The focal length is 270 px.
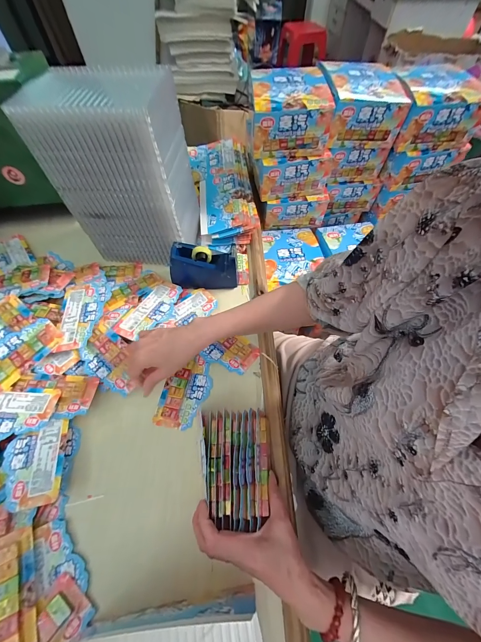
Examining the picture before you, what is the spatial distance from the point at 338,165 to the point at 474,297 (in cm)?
54.7

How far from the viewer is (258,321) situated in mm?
401

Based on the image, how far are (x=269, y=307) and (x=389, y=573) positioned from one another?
1.195ft

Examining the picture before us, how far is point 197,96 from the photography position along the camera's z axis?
155.7 cm

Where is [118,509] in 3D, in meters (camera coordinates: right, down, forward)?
(-0.172, 0.265, 0.376)

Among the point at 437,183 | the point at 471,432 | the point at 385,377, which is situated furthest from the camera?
the point at 385,377

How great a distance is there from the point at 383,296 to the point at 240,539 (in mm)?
309

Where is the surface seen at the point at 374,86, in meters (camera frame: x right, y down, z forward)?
(0.270, -0.474, 0.540)

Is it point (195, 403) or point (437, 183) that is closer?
point (437, 183)

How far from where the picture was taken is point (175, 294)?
1.759 feet

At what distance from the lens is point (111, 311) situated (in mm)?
522

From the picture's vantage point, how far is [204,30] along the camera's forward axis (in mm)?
1391

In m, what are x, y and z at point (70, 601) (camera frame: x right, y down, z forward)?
(-0.205, 0.338, 0.321)

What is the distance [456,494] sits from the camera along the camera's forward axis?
0.633 feet

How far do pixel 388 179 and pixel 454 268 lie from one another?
1.904 ft

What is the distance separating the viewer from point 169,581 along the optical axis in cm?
33.7

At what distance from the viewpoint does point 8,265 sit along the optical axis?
1.889 ft

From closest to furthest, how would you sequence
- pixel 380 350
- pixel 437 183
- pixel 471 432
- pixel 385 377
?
1. pixel 471 432
2. pixel 437 183
3. pixel 385 377
4. pixel 380 350

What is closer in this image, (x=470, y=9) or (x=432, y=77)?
(x=432, y=77)

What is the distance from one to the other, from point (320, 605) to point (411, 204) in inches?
16.22

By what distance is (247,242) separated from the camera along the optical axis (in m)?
0.627

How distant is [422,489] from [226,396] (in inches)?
11.47

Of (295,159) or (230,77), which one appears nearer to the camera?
(295,159)
